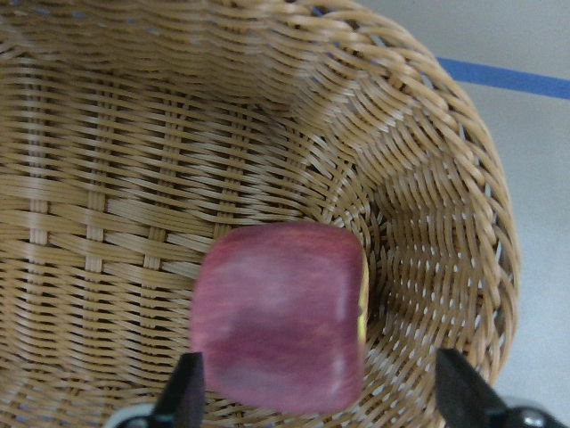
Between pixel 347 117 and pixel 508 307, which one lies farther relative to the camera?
pixel 347 117

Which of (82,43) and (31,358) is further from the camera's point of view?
(31,358)

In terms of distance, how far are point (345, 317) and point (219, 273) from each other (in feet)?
0.171

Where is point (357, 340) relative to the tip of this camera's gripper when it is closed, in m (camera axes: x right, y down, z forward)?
(0.016, -0.008, 0.003)

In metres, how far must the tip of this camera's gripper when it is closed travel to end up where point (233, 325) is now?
0.036

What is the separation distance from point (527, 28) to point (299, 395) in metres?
0.215

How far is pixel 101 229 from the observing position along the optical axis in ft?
0.716

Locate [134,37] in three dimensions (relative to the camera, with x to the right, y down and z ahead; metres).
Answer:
(-0.068, -0.079, 0.185)

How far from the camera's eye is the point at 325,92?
0.614ft

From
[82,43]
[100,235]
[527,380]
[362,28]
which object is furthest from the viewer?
[527,380]

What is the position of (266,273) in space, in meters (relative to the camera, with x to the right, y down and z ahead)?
(-0.008, 0.023, 0.159)

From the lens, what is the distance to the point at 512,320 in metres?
0.170

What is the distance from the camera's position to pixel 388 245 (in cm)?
22.5

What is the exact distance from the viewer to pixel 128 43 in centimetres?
18.9

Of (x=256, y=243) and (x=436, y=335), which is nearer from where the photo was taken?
(x=256, y=243)

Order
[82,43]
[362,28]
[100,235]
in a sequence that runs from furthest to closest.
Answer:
[100,235]
[82,43]
[362,28]

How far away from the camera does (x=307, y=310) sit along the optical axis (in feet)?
0.515

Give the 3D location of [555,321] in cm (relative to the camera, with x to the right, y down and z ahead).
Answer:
(16.1, 6.4, 24.7)

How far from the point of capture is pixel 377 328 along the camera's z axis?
0.762ft

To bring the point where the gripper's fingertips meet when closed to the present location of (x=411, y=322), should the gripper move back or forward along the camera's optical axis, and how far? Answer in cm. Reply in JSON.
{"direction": "forward", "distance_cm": 4.9}

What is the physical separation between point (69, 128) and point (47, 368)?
0.438 ft

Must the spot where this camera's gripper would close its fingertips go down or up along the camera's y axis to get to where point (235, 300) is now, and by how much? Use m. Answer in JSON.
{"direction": "up", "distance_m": 0.024}

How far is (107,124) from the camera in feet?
0.692

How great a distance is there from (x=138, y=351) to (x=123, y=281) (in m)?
0.042

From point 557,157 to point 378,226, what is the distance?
0.107m

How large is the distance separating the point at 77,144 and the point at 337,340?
0.162 metres

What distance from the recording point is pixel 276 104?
0.685 ft
